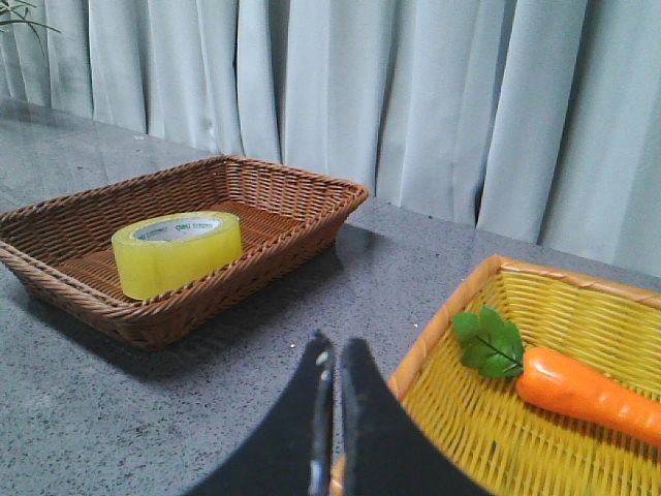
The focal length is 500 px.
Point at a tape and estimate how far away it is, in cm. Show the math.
Location: (163, 252)
Edges: (117, 266), (239, 235)
Apparent size = √((239 − 117)² + (266 − 235)²) = 126 px
Physical size ≈ 10.5 cm
Distance = focal length × physical size / apparent size = 500 × 10.5 / 126 = 41.7 cm
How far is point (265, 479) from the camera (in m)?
0.064
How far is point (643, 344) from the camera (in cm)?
38.9
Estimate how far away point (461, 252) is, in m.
0.605
